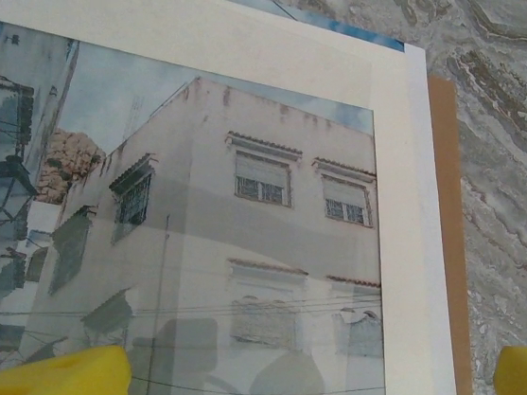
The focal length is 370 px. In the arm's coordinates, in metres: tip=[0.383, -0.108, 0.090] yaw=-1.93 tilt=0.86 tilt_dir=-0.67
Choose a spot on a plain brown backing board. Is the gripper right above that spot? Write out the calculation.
Plain brown backing board: pixel (441, 90)
Going straight down, the gripper lands at: (256, 367)
Offset right in the picture ≈ 0.111 m
Offset up in the picture ≈ 0.166 m
Picture right, in the arm's axes = (cos(yaw), sin(yaw)) = (cos(-1.93), sin(-1.93)) = (-0.352, -0.936)
Picture up, in the arm's axes = (-sin(yaw), cos(yaw)) = (0.936, -0.352)
Move = offset right * picture right + offset up * picture up = 0.111 * (-0.352, -0.936) + 0.166 * (0.936, -0.352) = (0.116, -0.162) m
New position = tip + move = (0.383, -0.108) + (0.116, -0.162) = (0.499, -0.270) m
Length of the move = sqrt(0.116^2 + (-0.162)^2) = 0.199 m
Lined up (within 0.02 m)? 0.199 >= 0.02, so no
